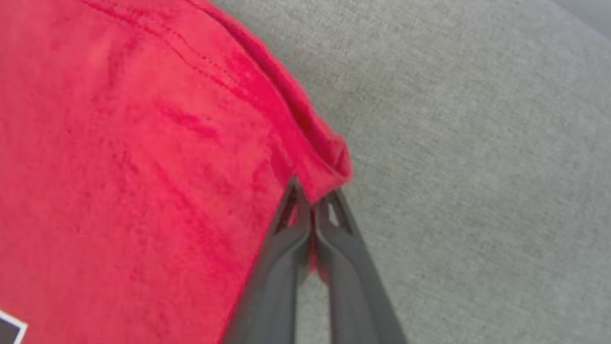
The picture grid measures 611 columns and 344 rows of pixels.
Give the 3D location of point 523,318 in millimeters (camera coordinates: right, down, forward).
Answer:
(101, 68, 155)

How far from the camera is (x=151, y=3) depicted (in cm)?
13.4

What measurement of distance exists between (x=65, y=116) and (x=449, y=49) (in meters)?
0.168

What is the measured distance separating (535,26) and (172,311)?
209mm

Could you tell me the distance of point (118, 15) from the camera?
0.136 m

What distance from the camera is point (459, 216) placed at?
5.91 inches

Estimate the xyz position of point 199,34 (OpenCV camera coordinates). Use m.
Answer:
(-0.042, -0.055, 0.134)

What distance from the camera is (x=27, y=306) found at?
0.141m

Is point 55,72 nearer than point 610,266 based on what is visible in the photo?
Yes

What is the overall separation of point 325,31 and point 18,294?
0.563 feet

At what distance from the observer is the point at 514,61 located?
0.153 metres

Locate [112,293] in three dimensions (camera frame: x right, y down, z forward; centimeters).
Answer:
(-8.1, 5.1, 14.3)

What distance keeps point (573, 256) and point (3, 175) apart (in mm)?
255

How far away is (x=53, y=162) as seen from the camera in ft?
0.457

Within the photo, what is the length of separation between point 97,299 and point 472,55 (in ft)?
0.640

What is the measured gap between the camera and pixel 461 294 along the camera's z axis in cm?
15.2

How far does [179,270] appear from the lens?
144 millimetres

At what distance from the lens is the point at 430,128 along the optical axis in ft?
0.487

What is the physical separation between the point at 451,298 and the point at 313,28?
0.134m
